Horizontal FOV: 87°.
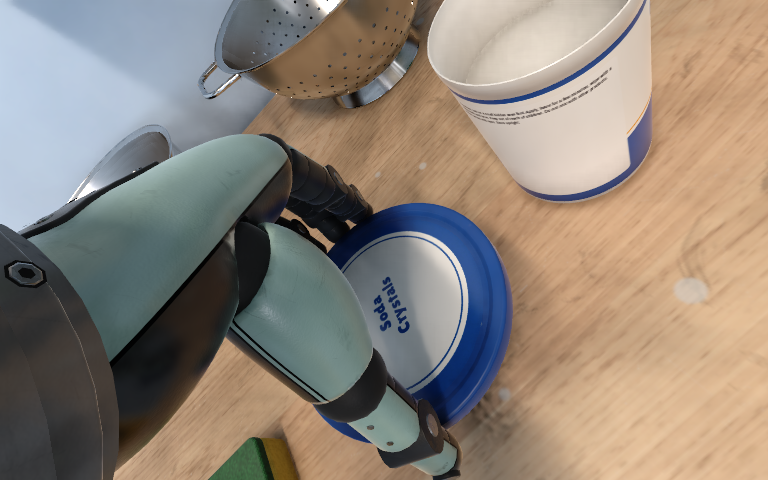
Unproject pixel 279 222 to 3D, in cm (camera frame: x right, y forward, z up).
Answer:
(-5.1, 19.7, 0.8)

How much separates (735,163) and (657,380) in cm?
13.0

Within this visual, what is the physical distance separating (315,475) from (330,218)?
7.84 inches

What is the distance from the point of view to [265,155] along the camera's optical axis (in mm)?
113

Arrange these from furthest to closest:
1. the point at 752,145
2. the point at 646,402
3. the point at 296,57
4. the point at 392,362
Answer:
the point at 296,57 > the point at 752,145 > the point at 646,402 > the point at 392,362

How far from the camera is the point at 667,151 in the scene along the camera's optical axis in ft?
0.82

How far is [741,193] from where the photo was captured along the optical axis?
8.68 inches

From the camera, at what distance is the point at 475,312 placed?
16.0 centimetres

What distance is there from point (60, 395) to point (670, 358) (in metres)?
0.25

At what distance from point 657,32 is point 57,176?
0.66m

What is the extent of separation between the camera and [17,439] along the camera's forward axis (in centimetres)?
3.7

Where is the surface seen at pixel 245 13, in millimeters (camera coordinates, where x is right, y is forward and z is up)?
(-158, 464, 259)

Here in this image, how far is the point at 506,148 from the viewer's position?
9.24 inches

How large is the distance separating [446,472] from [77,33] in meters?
0.57

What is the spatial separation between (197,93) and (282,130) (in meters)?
0.13

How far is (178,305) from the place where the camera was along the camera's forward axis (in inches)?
2.55

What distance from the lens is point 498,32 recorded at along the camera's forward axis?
0.26 metres

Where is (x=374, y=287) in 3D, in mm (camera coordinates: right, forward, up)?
(-5, 194, -23)

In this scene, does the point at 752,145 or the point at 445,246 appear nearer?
the point at 445,246

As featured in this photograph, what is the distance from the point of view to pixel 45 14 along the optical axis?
428 millimetres

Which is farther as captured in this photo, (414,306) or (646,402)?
(646,402)

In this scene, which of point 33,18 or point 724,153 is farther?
point 33,18

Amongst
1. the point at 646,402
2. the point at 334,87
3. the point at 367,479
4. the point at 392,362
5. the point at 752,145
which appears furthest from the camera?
the point at 334,87
